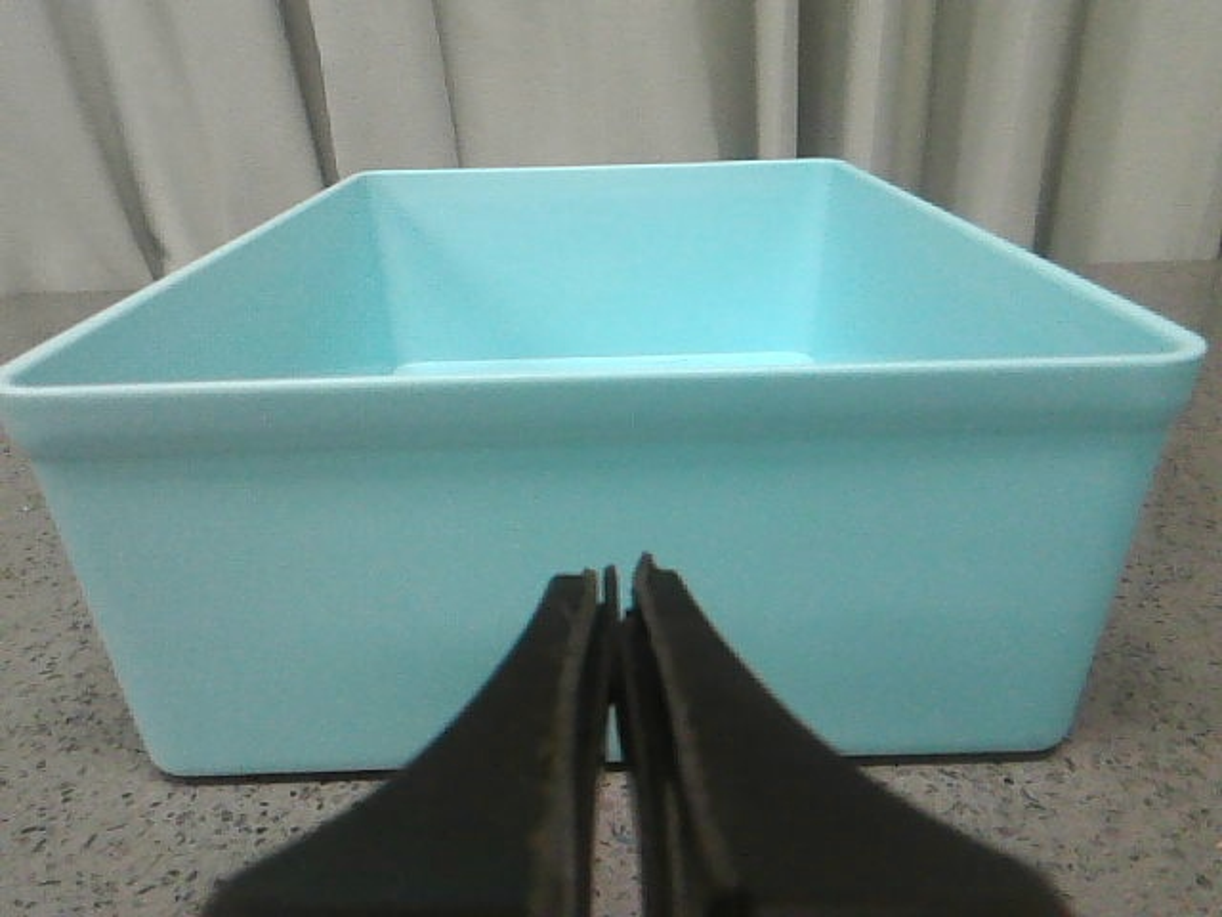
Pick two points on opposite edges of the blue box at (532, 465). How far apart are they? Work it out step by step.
Real size ≈ 21.9 cm
Edges: (41, 480), (1159, 447)
Size in pixels = √((1159 - 41)² + (480 - 447)²) = 1118 px
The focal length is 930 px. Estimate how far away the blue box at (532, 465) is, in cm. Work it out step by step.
Depth = focal length · real size / size in pixels = 930 · 21.9 / 1118 = 18.2 cm
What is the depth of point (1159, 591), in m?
0.287
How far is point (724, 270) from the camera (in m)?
0.480
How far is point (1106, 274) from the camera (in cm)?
65.0
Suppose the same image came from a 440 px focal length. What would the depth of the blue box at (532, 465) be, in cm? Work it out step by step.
Depth = focal length · real size / size in pixels = 440 · 21.9 / 1118 = 8.6 cm
